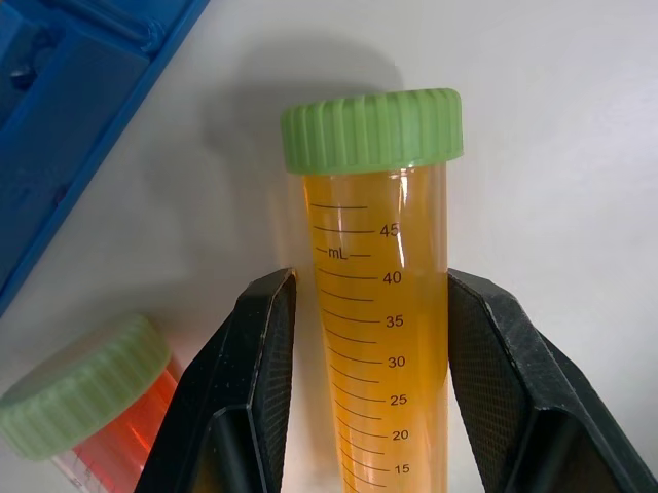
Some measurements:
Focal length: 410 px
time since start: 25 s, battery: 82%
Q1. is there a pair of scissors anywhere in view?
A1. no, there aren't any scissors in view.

Q2. i need the depth for the surface at [375, 307]
Use cm.
A2. 8.4

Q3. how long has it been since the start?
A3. 25 seconds

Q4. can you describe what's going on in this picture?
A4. a black two-fingered gripper is positioned around a clear tube of yellow-orange liquid with a green ribbed lid. another green-lidded tube with reddish-orange contents is off to the left, and part of a blue plastic object shows in the top left corner. everything is on a plain whitish surface.

